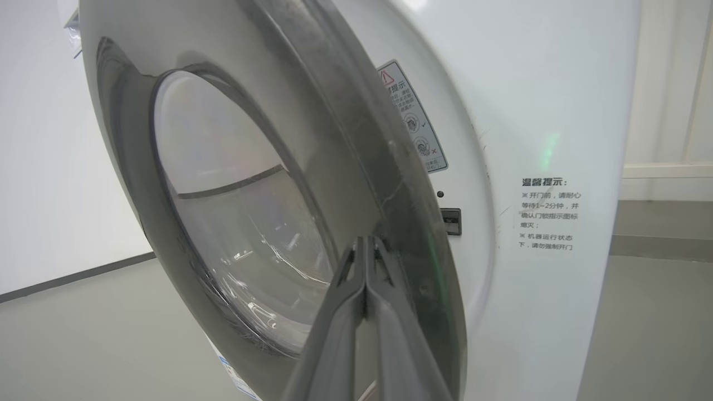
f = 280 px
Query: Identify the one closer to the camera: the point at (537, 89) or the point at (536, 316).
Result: The point at (537, 89)
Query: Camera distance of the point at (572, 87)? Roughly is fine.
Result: About 6 in
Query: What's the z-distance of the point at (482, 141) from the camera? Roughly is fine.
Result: About 7 in
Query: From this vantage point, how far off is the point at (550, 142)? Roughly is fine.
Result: About 6 in
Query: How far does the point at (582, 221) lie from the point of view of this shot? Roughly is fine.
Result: About 7 in
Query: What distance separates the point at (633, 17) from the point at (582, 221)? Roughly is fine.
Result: About 4 in
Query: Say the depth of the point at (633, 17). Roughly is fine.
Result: About 5 in
